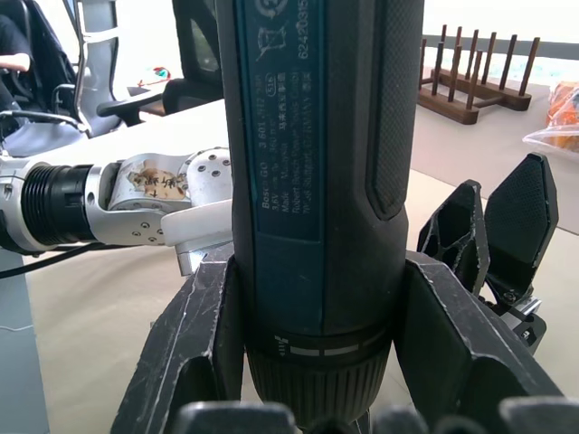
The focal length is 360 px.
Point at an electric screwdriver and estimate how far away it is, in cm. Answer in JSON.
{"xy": [320, 72], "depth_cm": 5.7}
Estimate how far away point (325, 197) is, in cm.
6.3
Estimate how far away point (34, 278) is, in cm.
32.2
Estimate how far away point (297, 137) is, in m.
0.061
